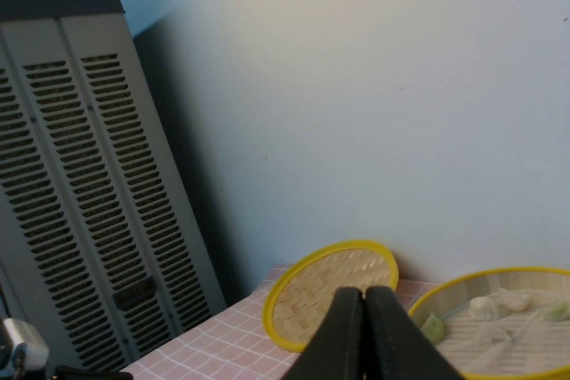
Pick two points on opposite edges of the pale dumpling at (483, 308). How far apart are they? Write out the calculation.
Physical size ≈ 5.3 cm
Endpoints: (469, 308), (507, 308)
Size in the image = 507 - 469 = 38 px
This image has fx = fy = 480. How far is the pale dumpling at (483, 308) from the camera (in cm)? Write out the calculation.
Distance = focal length × physical size / size in the image = 480 × 5.3 / 38 = 66.9 cm
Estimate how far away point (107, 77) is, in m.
1.125
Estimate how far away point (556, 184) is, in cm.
65.2
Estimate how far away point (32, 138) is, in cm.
100.4
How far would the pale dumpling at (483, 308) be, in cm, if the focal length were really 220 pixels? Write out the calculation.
Distance = focal length × physical size / size in the image = 220 × 5.3 / 38 = 30.7 cm
